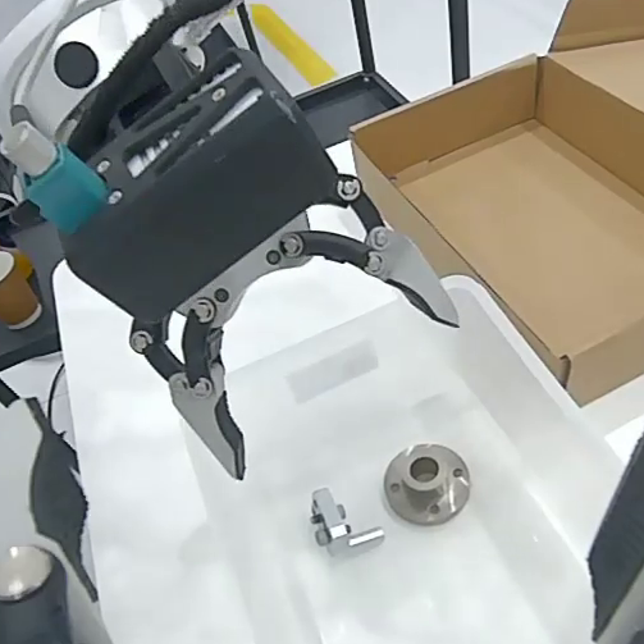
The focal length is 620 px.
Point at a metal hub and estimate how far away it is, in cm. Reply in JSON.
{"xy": [429, 484], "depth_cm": 37.6}
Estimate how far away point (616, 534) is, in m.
0.10
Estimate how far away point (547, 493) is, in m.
0.38
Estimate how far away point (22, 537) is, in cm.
8.3
